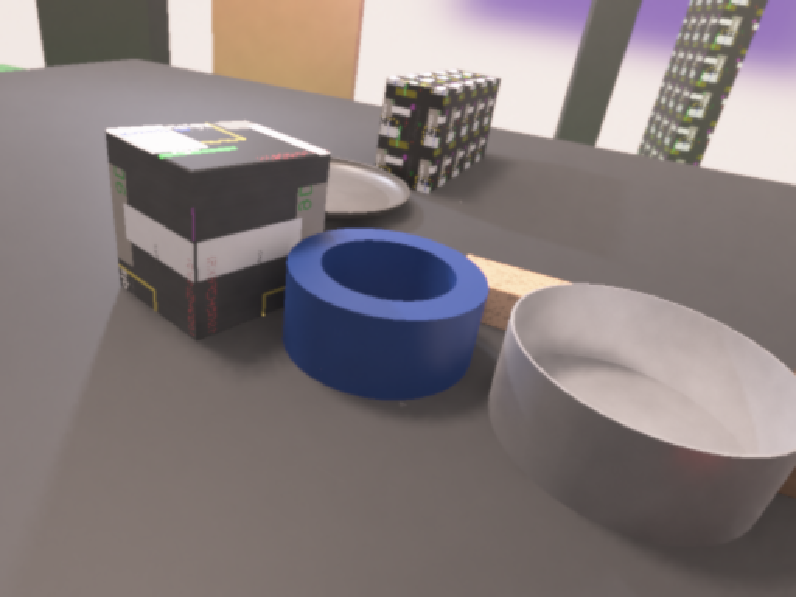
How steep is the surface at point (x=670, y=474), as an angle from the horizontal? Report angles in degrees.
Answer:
Approx. 90°.
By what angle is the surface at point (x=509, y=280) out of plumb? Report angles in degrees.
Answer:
Approx. 90°.
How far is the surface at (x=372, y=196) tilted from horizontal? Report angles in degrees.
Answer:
Approx. 0°.
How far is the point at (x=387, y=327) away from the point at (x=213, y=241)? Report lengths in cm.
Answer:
Approx. 10 centimeters.
